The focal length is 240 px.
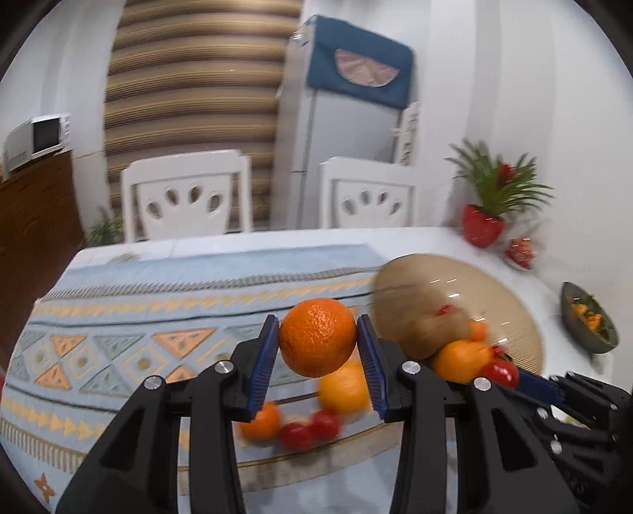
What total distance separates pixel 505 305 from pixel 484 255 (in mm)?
402

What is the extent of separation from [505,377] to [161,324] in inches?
14.18

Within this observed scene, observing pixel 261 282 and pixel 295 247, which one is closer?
pixel 261 282

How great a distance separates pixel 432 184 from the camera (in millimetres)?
784

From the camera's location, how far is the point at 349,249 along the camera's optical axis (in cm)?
52.9

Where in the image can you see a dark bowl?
(590, 320)

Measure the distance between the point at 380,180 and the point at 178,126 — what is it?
1.403 m

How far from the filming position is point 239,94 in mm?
1299

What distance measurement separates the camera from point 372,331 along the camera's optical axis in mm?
103

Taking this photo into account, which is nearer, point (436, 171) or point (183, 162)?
point (183, 162)

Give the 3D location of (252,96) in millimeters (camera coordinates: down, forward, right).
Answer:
(-1110, 1337, -433)

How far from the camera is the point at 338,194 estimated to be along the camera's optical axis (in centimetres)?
68.8

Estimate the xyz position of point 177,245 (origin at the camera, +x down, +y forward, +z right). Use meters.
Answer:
(-0.033, 0.462, -0.299)

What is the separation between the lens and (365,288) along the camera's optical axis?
1.278 ft

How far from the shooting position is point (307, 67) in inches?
31.53

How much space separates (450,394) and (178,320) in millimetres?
316

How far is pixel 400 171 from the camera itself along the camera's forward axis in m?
0.729

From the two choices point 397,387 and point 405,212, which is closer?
point 397,387
